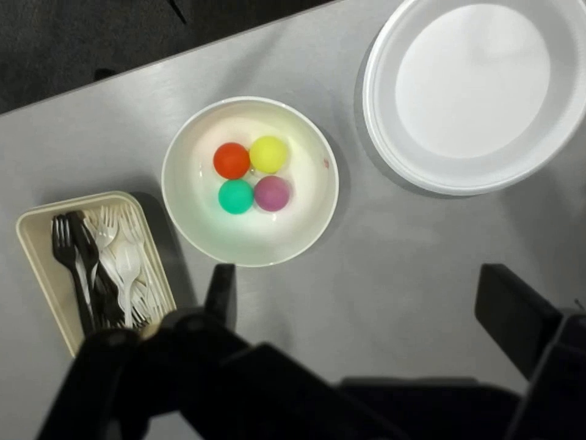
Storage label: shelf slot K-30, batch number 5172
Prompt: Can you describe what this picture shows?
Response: A gripper is above a grey table with a white bowl of colourful balls, a container of plastic cutlery and white disposable plates.

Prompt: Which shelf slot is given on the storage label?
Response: K-30

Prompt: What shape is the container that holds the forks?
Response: It is a rectangle with rounded corners.

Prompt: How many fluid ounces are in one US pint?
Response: There are 16 US fluid ounces in one US pint.

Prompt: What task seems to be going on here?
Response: Picking up or sorting tableware and balls

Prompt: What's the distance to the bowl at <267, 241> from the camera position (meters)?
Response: about 0.499 metres

